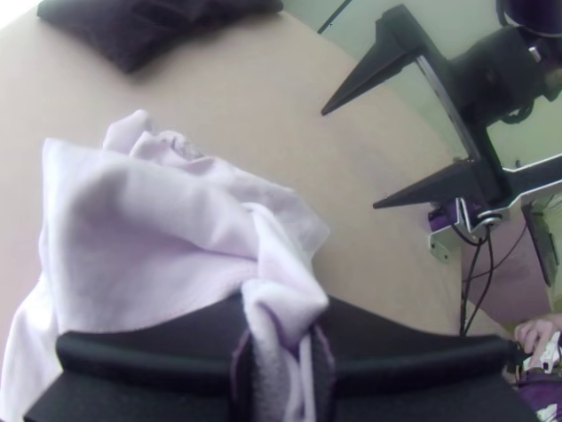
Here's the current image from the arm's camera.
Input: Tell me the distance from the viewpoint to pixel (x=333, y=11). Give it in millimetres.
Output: I'd say 1346 mm.
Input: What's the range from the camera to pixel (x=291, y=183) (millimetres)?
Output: About 323 mm.
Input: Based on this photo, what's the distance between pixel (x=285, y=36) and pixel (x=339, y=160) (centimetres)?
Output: They're about 23.3 cm apart.
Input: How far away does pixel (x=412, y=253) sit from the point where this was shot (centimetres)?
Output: Depth: 39.2 cm.
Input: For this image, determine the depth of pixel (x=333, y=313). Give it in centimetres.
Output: 7.6 cm from the camera.
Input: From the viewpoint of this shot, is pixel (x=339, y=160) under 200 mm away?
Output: Nope.
